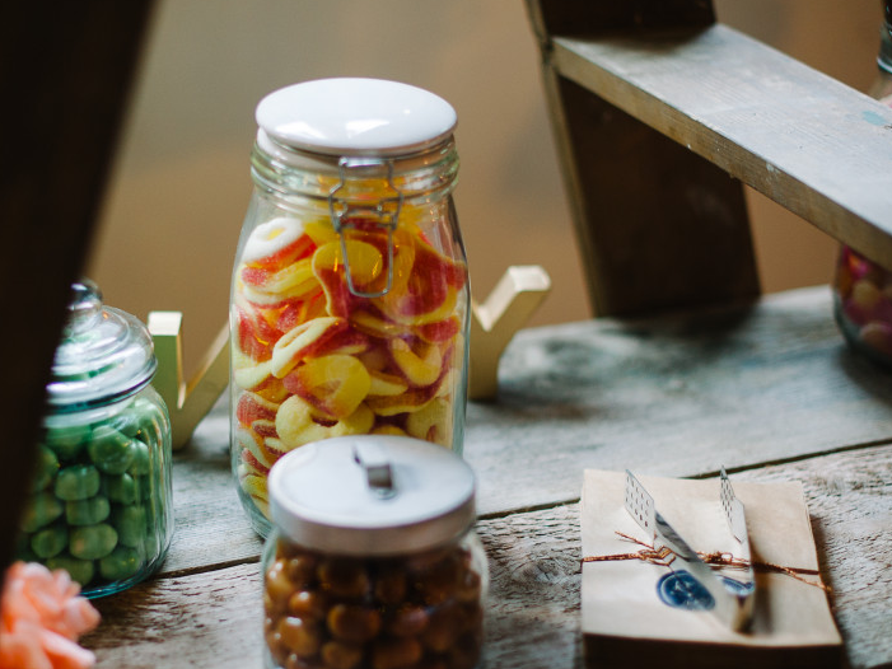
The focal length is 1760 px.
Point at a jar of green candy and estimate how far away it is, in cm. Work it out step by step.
Pixel: (101, 453)
Endpoints: (98, 289), (98, 594)
Size in the image = 594 - 289 = 305 px
True size ≈ 14.9 cm
Distance = focal length × true size / size in the image = 1760 × 14.9 / 305 = 86.0 cm
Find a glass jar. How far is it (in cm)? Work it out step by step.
Pixel: (348, 277)
Endpoints: (265, 532), (370, 82)
Size in the image = √((370 - 265)² + (532 - 82)²) = 462 px
True size ≈ 22.8 cm
Distance = focal length × true size / size in the image = 1760 × 22.8 / 462 = 86.9 cm
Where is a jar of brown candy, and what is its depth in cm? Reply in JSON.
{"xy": [372, 576], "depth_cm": 77.8}
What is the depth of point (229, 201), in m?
1.440
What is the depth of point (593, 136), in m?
1.162
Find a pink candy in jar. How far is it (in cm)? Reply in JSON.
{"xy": [883, 293], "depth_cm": 108.9}
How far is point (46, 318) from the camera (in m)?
0.654
